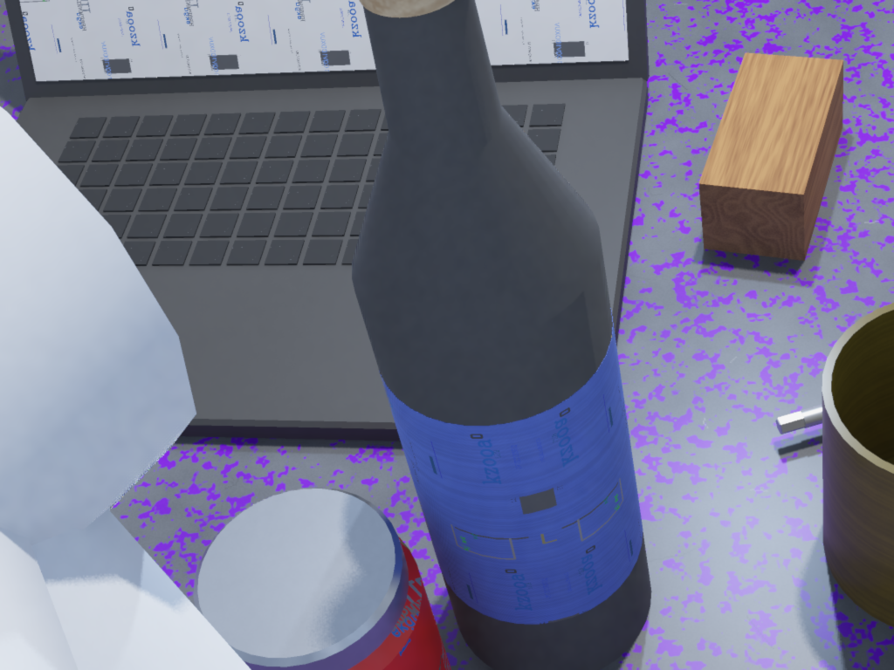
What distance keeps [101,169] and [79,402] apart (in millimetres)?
584

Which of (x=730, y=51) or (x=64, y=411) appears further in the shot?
(x=730, y=51)

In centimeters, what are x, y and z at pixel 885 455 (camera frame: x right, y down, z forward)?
(17.1, 4.7, 62.6)

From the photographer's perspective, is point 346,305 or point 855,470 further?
point 346,305

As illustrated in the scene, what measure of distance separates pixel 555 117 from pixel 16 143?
0.556m

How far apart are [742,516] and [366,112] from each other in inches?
12.14

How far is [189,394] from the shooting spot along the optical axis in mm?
286

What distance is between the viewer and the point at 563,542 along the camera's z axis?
0.530 meters

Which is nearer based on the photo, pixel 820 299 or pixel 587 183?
pixel 820 299

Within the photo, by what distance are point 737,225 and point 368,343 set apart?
171 mm

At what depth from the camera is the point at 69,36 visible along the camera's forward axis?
33.81 inches

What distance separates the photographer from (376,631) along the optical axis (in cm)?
50.8

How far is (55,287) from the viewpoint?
0.253m

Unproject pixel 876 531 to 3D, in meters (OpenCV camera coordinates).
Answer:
(0.147, 0.067, 0.548)

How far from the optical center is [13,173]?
9.91 inches

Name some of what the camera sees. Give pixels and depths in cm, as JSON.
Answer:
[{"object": "block", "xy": [773, 156], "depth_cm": 70.4}]

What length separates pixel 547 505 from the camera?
0.514 metres

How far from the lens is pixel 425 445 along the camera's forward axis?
504 millimetres
